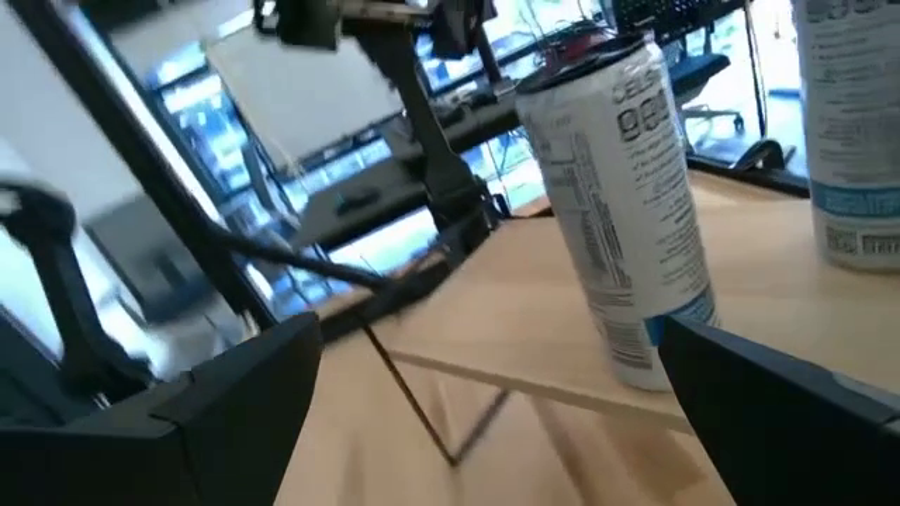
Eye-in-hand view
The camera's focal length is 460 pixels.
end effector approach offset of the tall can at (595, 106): 7 cm.
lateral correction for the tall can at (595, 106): Right: 4 cm.
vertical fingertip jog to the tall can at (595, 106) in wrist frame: Up: 5 cm.
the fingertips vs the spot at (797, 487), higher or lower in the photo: Higher.
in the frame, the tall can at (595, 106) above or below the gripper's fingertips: Above.
